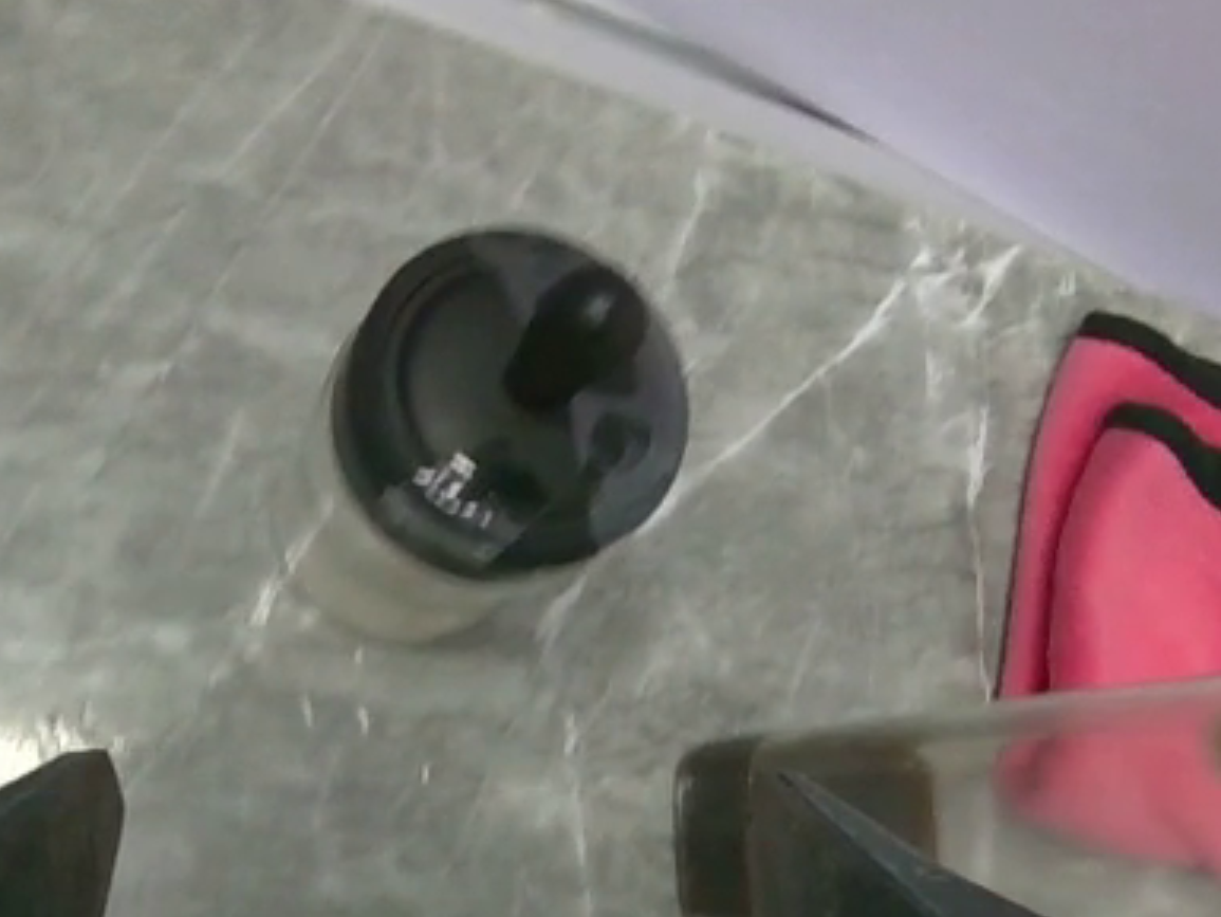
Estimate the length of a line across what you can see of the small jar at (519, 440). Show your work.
Real size ≈ 6.3 cm
Opposite edges: (327, 418), (680, 460)
Size in the image = √((680 − 327)² + (460 − 418)²) = 355 px
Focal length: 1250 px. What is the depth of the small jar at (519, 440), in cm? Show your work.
Depth = focal length × real size / size in the image = 1250 × 6.3 / 355 = 22.2 cm
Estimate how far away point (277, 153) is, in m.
0.326
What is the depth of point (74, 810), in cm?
13.3
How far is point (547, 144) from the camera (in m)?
0.348
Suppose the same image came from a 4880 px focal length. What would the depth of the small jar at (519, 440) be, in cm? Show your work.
Depth = focal length × real size / size in the image = 4880 × 6.3 / 355 = 86.6 cm
